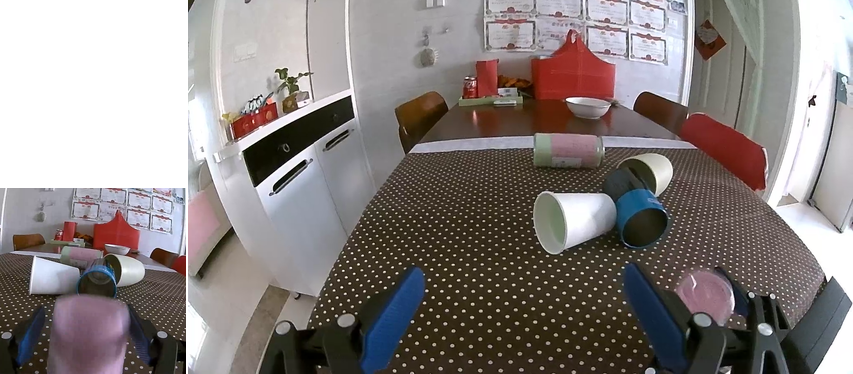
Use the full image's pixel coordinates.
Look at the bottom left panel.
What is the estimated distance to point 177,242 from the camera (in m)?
1.394

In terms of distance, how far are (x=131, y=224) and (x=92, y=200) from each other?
0.469 meters

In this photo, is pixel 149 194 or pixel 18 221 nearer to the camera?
pixel 149 194

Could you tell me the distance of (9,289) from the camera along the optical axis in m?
0.251

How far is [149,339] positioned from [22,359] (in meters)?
0.075

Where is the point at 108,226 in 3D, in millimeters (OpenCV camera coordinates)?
(140, -468, 1162)

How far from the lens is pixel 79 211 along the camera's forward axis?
1308 mm

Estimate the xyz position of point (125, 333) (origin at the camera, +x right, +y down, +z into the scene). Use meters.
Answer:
(0.023, 0.038, 0.095)

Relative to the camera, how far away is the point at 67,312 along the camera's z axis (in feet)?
0.312

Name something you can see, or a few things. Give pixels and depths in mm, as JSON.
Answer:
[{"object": "pink cup", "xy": [88, 345], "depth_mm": 85}]

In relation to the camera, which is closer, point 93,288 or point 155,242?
point 93,288

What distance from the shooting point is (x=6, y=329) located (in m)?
0.149

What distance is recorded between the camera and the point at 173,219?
51.42 inches

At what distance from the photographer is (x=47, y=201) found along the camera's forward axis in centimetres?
126.6

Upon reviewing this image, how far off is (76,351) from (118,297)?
214mm

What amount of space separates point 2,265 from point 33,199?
125.1 centimetres

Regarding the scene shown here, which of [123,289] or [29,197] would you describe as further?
[29,197]

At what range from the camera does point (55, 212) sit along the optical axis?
130.6 centimetres
